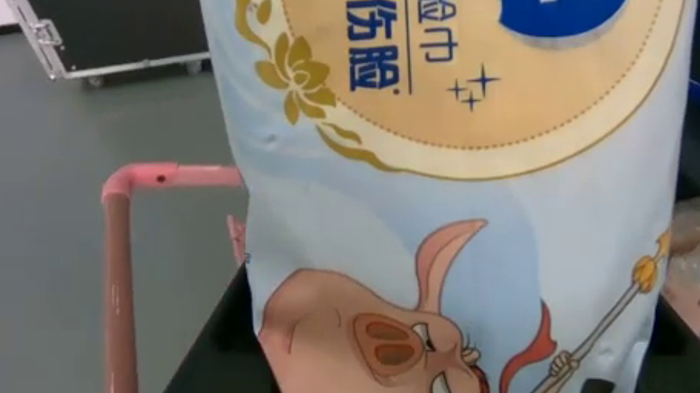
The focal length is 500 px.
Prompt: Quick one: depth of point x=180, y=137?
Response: Approx. 2.19 m.

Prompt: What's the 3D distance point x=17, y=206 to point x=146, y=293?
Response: Approx. 0.74 m.

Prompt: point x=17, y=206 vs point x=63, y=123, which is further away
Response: Point x=63, y=123.

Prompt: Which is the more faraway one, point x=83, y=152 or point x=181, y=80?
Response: Point x=181, y=80.

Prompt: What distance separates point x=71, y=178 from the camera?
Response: Approx. 2.04 m.

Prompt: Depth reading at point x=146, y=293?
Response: Approx. 1.58 m.

